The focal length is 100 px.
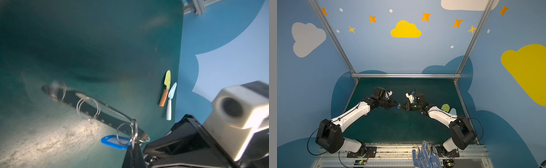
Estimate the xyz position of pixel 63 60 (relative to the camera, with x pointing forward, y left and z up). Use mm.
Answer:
(181, 130, 40)

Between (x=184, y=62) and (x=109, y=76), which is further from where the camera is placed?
(x=184, y=62)

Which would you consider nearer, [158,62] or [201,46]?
[158,62]

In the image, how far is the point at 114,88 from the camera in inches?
10.54

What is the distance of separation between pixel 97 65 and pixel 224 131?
9.51 inches

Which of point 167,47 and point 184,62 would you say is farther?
point 184,62

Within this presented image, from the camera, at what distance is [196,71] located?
60.6 cm

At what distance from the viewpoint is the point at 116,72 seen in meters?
0.270

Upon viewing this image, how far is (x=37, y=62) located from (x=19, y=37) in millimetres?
34

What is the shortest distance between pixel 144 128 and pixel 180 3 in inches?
24.53

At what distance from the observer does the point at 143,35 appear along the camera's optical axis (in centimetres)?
34.5

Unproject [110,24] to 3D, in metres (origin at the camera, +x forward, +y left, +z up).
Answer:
(0.251, 0.058, 0.134)

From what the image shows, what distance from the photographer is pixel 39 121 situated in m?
0.156

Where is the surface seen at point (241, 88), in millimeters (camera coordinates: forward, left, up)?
(103, -112, -5)

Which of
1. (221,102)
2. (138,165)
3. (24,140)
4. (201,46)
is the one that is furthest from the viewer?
(201,46)

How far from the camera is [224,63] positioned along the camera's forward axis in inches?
20.85

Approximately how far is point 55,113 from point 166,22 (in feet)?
1.693

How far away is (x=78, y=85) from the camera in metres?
0.201

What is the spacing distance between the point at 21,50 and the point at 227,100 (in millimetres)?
271

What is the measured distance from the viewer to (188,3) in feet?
1.911

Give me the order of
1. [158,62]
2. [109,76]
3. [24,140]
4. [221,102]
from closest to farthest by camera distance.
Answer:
1. [221,102]
2. [24,140]
3. [109,76]
4. [158,62]

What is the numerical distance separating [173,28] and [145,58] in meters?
0.280

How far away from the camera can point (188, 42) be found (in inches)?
24.57
